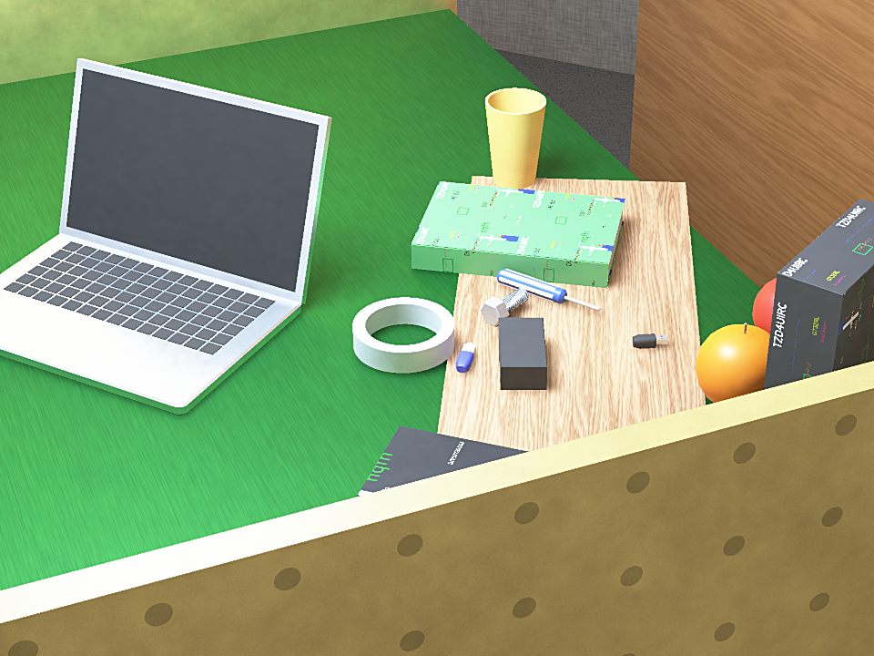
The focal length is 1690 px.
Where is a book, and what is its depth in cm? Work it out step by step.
Position in the image: (520, 233)
Opposite edges: (421, 223), (618, 243)
Size in pixels = √((618 - 421)² + (243 - 223)²) = 198 px
True size ≈ 21.3 cm
Distance from the camera = focal length × true size / size in pixels = 1690 × 21.3 / 198 = 181.8 cm
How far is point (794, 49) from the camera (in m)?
2.190
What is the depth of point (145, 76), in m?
1.769
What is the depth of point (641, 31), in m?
2.570
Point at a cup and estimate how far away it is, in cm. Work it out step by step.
Position in the image: (514, 135)
Opposite edges: (515, 88), (515, 188)
Size in pixels = 188 - 88 = 100 px
True size ≈ 11.4 cm
Distance from the camera = focal length × true size / size in pixels = 1690 × 11.4 / 100 = 192.7 cm
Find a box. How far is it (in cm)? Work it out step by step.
Position in the image: (522, 353)
Opposite edges: (499, 353), (545, 353)
Size in pixels = 545 - 499 = 46 px
True size ≈ 4.4 cm
Distance from the camera = focal length × true size / size in pixels = 1690 × 4.4 / 46 = 161.7 cm
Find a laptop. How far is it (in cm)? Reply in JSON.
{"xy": [168, 238], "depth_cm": 178.7}
